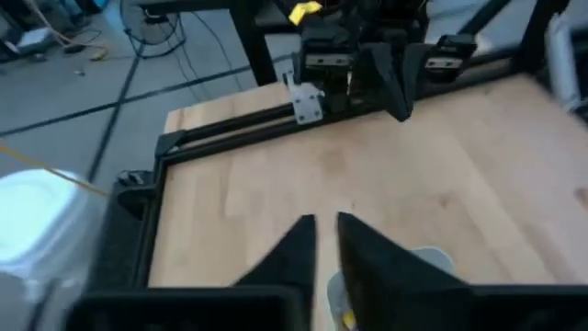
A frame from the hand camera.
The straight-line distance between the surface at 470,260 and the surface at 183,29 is 331cm.
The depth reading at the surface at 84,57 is 312cm.
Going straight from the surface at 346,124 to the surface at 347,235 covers 48cm.
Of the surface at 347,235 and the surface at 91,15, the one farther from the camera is the surface at 91,15.
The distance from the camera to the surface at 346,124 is 55cm.
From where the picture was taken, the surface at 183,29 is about 298cm away.
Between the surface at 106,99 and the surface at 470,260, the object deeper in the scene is the surface at 106,99.
